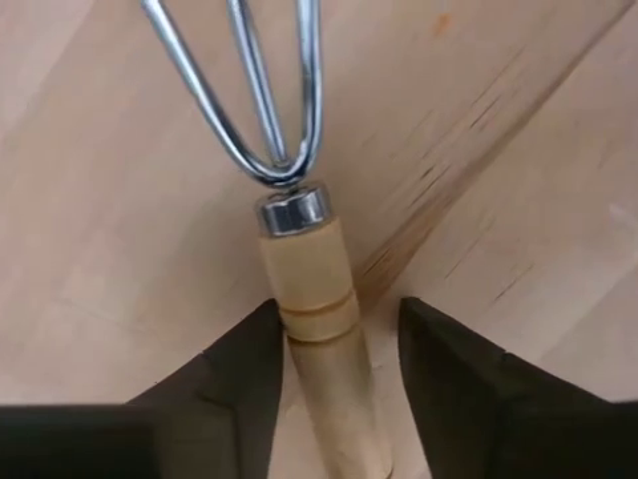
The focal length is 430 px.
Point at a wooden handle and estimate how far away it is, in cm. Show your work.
Pixel: (307, 264)
Opposite edges: (295, 363), (365, 347)
Size in pixels = sqrt((365 - 295)**2 + (363 - 347)**2) = 72 px
Actual size ~ 1.6 cm
Depth = focal length * actual size / size in pixels = 430 * 1.6 / 72 = 9.6 cm
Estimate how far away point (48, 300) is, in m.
0.110
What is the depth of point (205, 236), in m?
0.106
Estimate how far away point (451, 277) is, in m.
0.109
